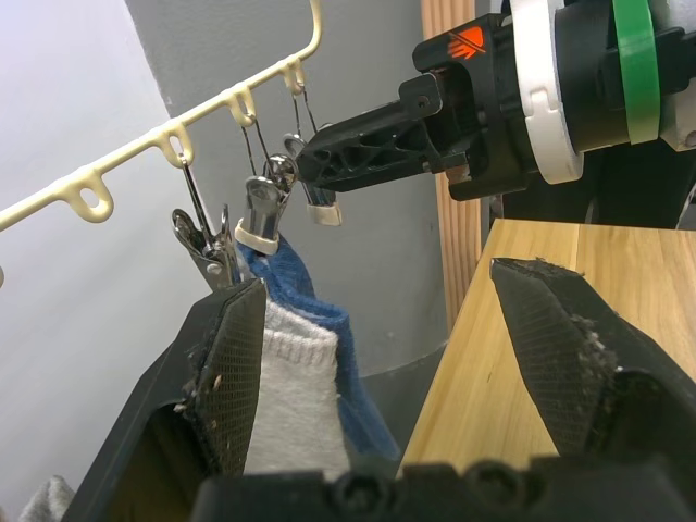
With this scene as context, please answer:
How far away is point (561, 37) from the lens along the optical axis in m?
0.13

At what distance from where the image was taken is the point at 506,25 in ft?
0.44

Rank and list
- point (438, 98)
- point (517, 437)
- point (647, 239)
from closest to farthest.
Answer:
point (438, 98)
point (517, 437)
point (647, 239)

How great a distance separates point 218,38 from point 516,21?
73.4 cm

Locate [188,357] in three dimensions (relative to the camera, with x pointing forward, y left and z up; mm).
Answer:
(69, 26, -16)

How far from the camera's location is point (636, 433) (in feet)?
0.21

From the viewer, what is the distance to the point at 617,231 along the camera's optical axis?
489mm

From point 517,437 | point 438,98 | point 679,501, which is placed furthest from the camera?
point 517,437

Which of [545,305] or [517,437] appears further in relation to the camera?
[517,437]

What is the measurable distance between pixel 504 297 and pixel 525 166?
0.07 metres

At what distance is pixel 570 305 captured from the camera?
0.07m

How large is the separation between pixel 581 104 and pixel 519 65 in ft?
0.07

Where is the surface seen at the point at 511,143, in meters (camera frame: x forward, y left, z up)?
(0.145, -0.054, 0.040)

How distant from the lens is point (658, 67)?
0.12 meters

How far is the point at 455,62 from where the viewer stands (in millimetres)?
141

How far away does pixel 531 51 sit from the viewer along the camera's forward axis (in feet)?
0.42

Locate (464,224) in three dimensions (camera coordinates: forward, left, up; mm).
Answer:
(509, -135, 43)

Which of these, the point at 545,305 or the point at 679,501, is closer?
the point at 679,501

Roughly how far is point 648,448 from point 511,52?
11.7 centimetres

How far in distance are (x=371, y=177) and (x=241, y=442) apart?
0.395 ft

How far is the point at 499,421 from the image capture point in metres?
0.32

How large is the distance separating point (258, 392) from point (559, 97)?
0.396ft
